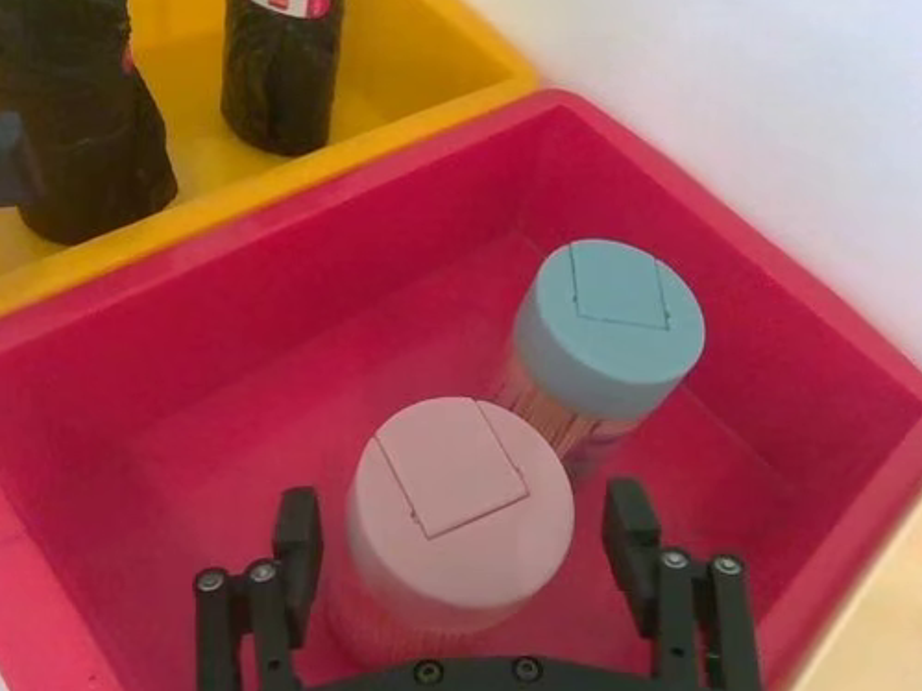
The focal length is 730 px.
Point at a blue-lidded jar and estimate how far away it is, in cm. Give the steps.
Position in the image: (606, 324)
Endpoints: (532, 285), (657, 406)
Span in the image = √((657 - 532)² + (406 - 285)²) = 174 px
Physical span ≈ 4.6 cm
Depth = focal length · physical span / span in the image = 730 · 4.6 / 174 = 19.3 cm
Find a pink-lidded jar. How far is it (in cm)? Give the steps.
Position in the image: (459, 512)
Endpoints: (348, 517), (562, 562)
Span in the image = √((562 - 348)² + (562 - 517)²) = 219 px
Physical span ≈ 4.5 cm
Depth = focal length · physical span / span in the image = 730 · 4.5 / 219 = 15.0 cm
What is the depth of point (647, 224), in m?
0.259
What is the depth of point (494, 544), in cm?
15.0
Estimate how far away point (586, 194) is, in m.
0.271
